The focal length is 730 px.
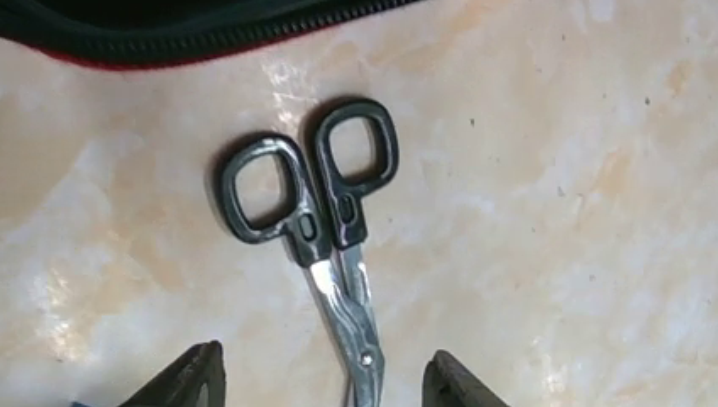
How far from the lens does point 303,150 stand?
0.238 metres

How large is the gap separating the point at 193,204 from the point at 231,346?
0.167ft

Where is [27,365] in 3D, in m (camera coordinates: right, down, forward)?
(-0.098, 0.048, 0.208)

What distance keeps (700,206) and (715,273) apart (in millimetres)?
41

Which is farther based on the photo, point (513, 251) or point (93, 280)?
point (513, 251)

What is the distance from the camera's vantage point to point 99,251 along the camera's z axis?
0.694ft

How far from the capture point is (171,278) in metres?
0.225

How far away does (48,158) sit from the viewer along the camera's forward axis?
0.654 feet

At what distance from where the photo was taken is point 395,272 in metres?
0.267

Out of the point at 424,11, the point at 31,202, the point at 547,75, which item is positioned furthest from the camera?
the point at 547,75

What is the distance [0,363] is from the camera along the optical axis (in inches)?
8.01

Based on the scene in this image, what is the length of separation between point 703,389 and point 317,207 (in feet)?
0.841

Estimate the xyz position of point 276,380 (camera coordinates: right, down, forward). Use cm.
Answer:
(-2.9, 6.2, 25.2)

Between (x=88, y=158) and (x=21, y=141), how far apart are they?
0.72 inches

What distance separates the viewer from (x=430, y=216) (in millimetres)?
269

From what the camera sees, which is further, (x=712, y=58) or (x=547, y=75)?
(x=712, y=58)

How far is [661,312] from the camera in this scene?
0.349 m

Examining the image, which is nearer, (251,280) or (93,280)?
(93,280)

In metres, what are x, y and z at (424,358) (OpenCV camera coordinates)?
(0.025, 0.061, 0.283)

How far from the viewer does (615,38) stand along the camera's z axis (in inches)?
11.58

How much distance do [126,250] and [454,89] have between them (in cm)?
12.5

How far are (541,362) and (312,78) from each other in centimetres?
16.4

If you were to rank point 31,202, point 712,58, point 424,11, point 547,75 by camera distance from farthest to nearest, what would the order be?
point 712,58 > point 547,75 > point 424,11 > point 31,202
